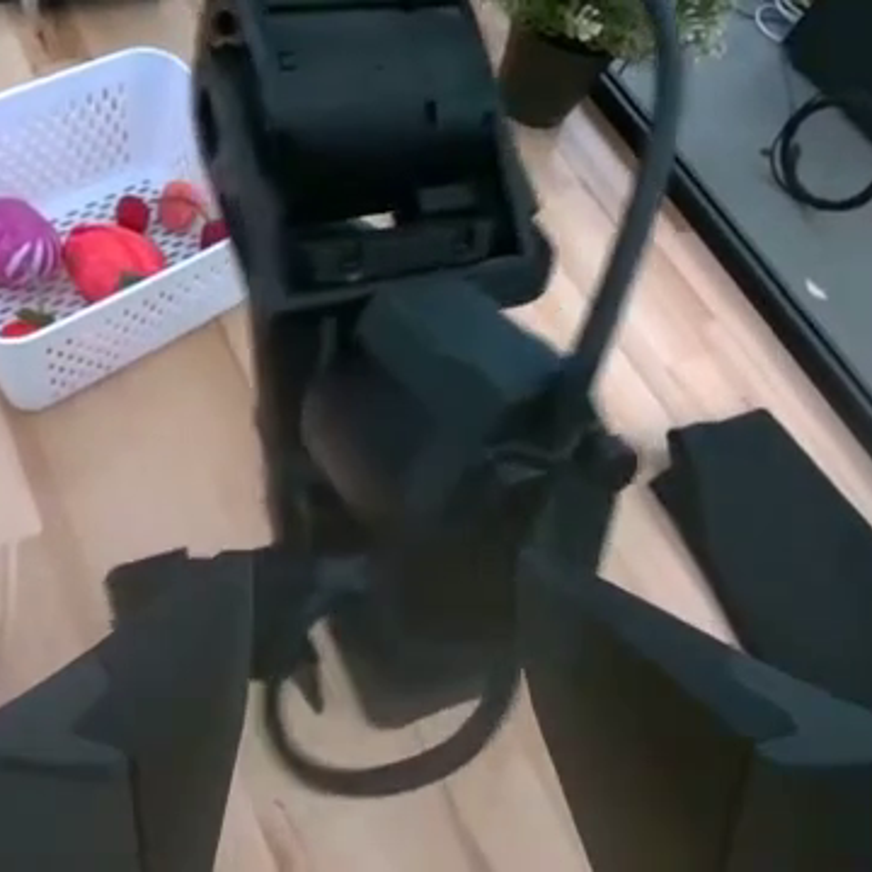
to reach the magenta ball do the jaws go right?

No

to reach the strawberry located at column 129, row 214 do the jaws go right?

No

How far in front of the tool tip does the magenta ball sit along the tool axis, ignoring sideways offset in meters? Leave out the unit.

0.349

